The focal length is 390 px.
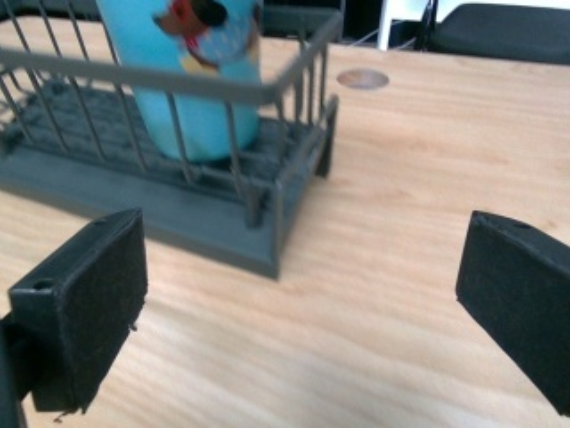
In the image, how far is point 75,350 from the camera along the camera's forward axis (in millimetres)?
63

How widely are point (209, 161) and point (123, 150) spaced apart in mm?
70

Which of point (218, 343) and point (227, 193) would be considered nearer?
point (218, 343)

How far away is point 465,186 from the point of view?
25.6cm

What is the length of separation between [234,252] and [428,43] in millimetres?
977

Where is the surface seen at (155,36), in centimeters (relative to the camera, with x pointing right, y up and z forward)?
(-5.1, 7.0, 15.0)

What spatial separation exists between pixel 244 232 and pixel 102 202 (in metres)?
0.091

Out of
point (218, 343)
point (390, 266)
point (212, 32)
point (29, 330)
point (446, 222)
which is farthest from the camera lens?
point (446, 222)

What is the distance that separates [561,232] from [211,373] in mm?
204

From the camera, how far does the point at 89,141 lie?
0.808ft

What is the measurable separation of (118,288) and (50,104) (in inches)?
10.32

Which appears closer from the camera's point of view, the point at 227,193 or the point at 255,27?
the point at 255,27

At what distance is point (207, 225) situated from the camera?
0.206m

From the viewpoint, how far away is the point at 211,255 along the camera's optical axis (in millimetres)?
207

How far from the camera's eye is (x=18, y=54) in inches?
6.65

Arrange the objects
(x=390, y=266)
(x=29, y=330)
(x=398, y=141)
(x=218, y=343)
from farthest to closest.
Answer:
(x=398, y=141) > (x=390, y=266) > (x=218, y=343) > (x=29, y=330)

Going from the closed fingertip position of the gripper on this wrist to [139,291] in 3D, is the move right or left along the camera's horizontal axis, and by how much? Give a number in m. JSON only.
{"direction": "left", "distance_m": 0.035}

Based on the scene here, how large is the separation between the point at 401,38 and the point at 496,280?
2.121 meters

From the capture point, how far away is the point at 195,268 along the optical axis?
205mm

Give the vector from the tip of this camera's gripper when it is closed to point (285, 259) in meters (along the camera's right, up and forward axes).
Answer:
(-0.002, -0.018, 0.097)

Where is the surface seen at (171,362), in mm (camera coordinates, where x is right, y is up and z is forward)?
(-50, -65, 167)

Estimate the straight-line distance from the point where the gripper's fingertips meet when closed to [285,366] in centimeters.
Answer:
8.0

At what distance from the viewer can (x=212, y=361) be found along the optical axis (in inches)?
6.60

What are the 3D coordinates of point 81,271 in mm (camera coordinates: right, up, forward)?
(-34, -10, 63)

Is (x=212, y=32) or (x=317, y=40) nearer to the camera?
(x=212, y=32)

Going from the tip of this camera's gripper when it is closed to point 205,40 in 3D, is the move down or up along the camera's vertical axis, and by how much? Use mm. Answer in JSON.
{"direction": "up", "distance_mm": 76}

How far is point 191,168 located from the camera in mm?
198
